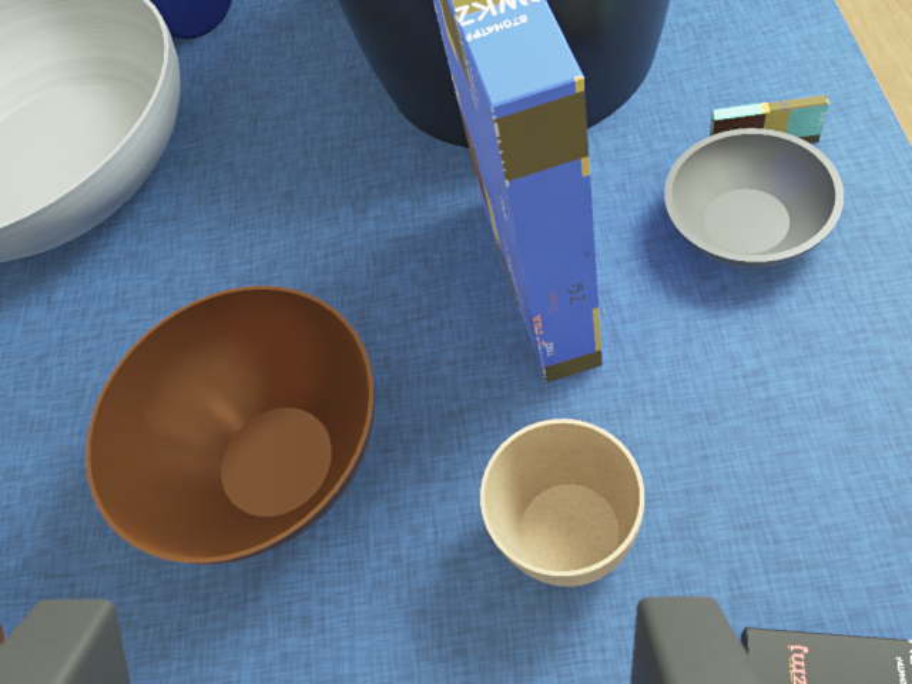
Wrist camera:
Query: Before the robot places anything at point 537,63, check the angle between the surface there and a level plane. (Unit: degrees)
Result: approx. 0°
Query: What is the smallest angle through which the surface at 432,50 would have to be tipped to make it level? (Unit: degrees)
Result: approx. 86°
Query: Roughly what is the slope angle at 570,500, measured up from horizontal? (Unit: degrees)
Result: approx. 0°
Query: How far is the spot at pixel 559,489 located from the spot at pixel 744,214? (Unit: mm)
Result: approx. 199 mm
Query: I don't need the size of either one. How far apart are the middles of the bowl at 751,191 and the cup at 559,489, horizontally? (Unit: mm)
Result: approx. 211 mm
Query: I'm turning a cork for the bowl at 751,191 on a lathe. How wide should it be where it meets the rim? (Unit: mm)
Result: approx. 86 mm
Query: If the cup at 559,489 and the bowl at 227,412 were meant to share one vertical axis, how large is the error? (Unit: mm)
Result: approx. 166 mm
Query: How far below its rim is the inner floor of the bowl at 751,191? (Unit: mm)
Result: approx. 26 mm
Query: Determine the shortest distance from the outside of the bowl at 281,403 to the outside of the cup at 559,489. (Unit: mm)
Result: approx. 57 mm
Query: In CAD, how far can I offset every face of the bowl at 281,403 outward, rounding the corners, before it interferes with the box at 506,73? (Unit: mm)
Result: approx. 82 mm
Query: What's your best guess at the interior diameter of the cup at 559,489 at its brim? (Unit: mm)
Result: approx. 68 mm
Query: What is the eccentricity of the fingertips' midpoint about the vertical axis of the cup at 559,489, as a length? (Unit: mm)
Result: approx. 107 mm
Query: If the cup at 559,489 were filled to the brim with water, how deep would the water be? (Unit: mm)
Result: approx. 55 mm
